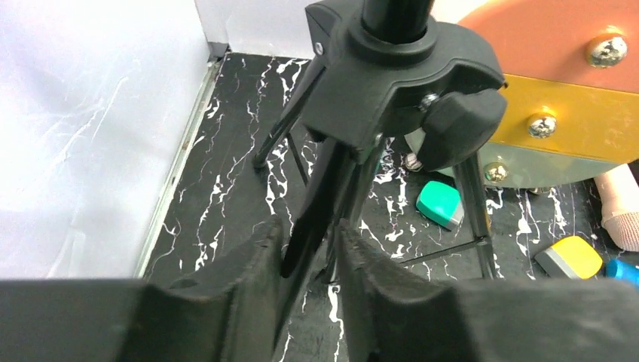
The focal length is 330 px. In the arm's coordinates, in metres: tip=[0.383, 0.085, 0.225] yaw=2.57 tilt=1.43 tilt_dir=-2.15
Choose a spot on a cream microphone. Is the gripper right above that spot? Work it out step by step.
Cream microphone: pixel (618, 188)
Spot straight below the gripper: (304, 311)
Error right in the image: about 0.360 m
Error up in the image: about 0.128 m
Image right, in the arm's axes = (cos(yaw), sin(yaw)) = (cos(2.57), sin(2.57)) = (-0.841, 0.541)
Image up, in the arm's axes = (-sin(yaw), cos(yaw)) = (-0.541, -0.841)
Move = error right * image right + error up * image up = 0.360 * (-0.841, 0.541) + 0.128 * (-0.541, -0.841) = (-0.372, 0.087) m
New position = tip + move = (0.383, 0.085) + (-0.372, 0.087) = (0.011, 0.172) m
Length of the move = sqrt((-0.372)^2 + 0.087^2) = 0.382 m
Lined up (within 0.02 m)? 0.382 >= 0.02, so no
